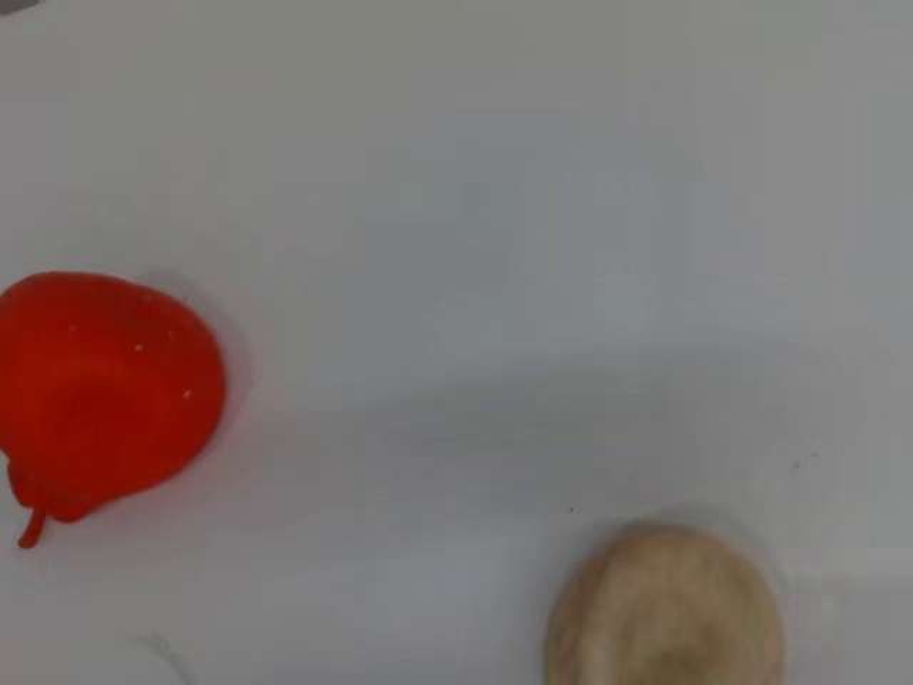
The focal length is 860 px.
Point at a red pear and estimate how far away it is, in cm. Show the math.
Location: (104, 387)
Edges: (112, 277), (112, 501)
Apparent size = 501 - 277 = 224 px
Actual size ≈ 7.9 cm
Depth = focal length · actual size / apparent size = 860 · 7.9 / 224 = 30.3 cm
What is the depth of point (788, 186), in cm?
28.1
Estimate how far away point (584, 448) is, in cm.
27.8
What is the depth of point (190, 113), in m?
0.372
